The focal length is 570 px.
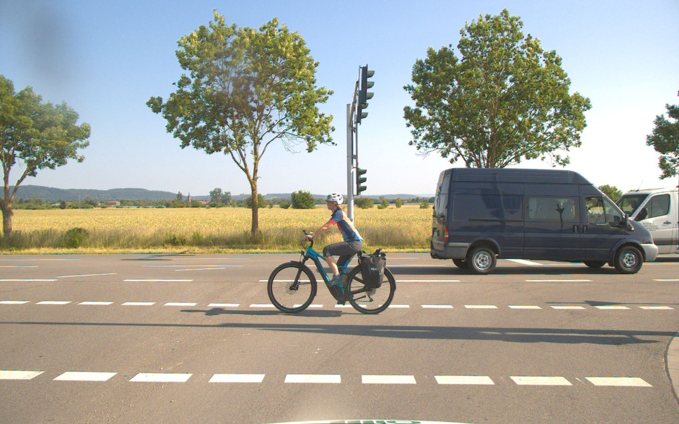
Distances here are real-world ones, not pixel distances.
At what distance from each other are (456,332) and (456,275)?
22.5 ft

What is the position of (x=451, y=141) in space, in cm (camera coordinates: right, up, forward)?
(707, 426, 3799)

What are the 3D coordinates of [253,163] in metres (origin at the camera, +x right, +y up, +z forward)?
(-5.28, 2.49, 33.00)

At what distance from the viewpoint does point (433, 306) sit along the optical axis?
907 cm

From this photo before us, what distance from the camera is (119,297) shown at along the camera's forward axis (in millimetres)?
9891

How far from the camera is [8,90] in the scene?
32.0 meters

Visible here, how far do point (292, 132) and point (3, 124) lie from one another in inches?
620

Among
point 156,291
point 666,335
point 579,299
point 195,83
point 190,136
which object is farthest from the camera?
point 190,136

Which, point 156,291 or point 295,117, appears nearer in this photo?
point 156,291

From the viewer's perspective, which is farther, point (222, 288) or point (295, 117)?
point (295, 117)

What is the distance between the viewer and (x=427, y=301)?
9753 millimetres

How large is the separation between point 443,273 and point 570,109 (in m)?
21.4

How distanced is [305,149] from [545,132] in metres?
14.3

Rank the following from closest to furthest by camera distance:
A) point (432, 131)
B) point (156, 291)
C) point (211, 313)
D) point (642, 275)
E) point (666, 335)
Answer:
1. point (666, 335)
2. point (211, 313)
3. point (156, 291)
4. point (642, 275)
5. point (432, 131)

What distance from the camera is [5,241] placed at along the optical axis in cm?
3246

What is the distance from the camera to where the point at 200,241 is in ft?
107

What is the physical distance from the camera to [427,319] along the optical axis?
795 cm

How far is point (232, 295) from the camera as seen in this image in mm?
10229

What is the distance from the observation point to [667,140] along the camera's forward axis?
116 ft

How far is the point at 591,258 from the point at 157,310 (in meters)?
10.8

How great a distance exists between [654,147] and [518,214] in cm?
2546

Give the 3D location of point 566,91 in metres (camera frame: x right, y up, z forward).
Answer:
(12.26, 6.18, 31.64)

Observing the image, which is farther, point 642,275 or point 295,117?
point 295,117
